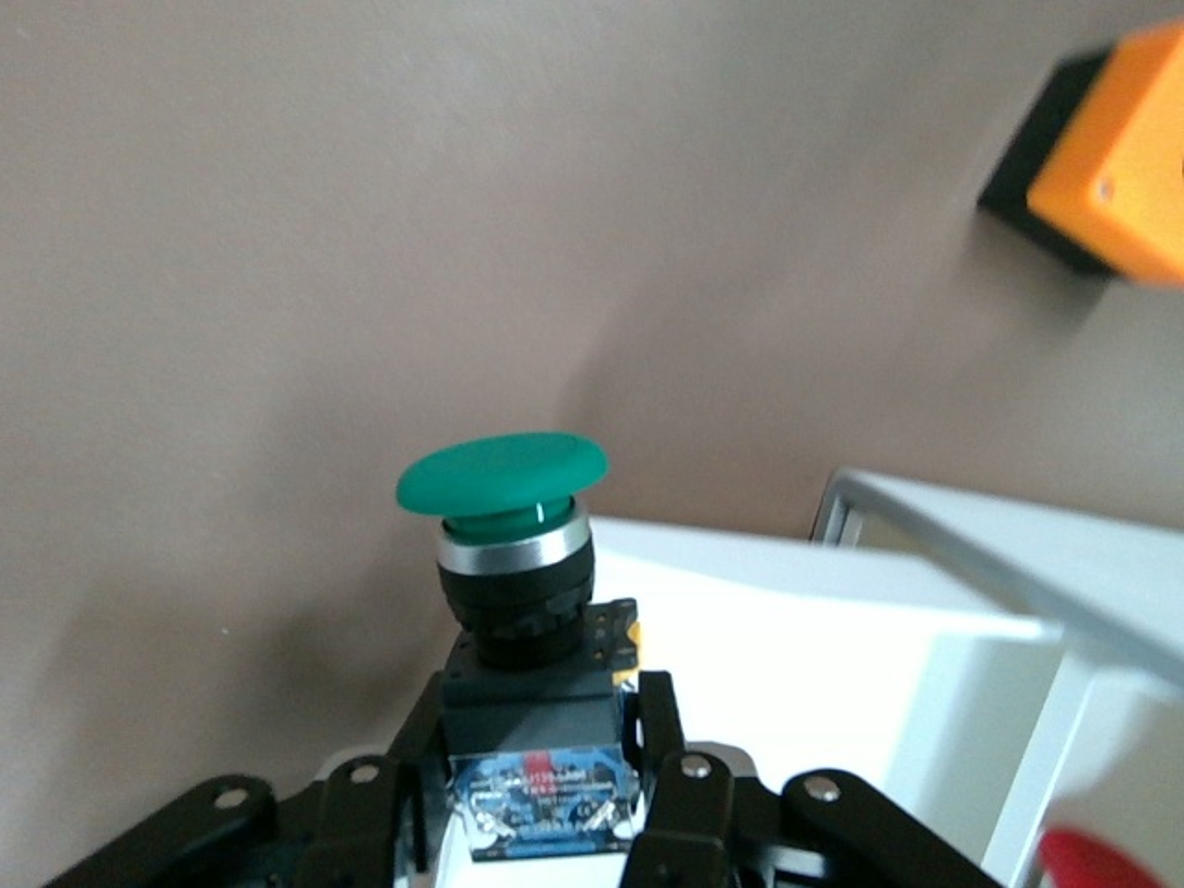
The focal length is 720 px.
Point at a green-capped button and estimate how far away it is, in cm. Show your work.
Pixel: (500, 489)
Edge pixels: (399, 502), (604, 474)
Size in the image = sqrt((604 - 399)**2 + (502 - 474)**2) = 207 px
True size ~ 4.2 cm
Distance from the camera = focal length * true size / size in the image = 720 * 4.2 / 207 = 14.6 cm
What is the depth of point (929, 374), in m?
0.34
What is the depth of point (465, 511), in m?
0.14
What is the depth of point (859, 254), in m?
0.32
